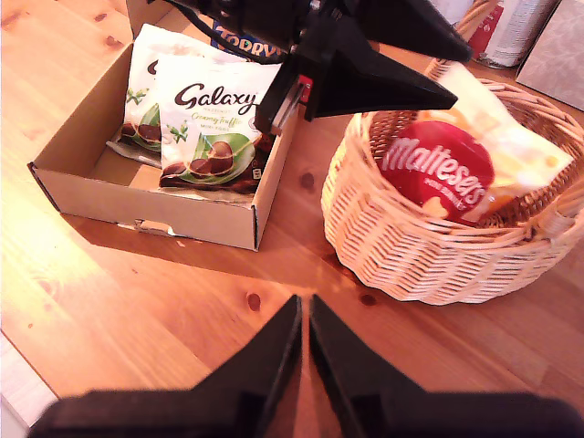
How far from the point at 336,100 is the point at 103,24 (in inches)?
20.21

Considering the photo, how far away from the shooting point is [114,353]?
0.324 metres

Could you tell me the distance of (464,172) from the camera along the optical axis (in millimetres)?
316

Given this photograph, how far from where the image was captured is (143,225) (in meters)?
0.374

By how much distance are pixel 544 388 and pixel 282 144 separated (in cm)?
31.0

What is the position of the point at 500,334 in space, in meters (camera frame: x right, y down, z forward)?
(0.175, 0.098, 0.359)

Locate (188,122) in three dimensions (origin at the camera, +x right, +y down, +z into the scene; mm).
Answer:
(-107, -96, 403)

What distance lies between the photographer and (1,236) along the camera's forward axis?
0.377 m

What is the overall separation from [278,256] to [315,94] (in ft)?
0.647

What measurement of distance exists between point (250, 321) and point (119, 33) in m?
0.476

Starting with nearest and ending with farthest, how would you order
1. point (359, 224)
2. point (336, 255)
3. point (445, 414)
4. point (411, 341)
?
point (445, 414) < point (359, 224) < point (411, 341) < point (336, 255)

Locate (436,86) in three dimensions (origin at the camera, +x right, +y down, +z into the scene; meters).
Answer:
(0.077, -0.075, 0.231)

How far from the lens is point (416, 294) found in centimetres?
32.8

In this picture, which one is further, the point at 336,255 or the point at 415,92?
the point at 336,255

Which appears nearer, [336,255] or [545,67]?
[336,255]

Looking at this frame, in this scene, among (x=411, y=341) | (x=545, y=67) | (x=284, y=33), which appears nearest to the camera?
(x=284, y=33)

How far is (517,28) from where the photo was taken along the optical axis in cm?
55.6

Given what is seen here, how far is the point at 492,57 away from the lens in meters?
0.597

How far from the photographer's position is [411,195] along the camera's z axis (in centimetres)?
32.8

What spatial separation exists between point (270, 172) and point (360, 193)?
10.4 centimetres

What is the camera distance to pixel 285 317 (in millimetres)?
112

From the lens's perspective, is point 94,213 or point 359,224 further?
point 94,213

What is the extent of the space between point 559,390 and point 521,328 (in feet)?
0.179
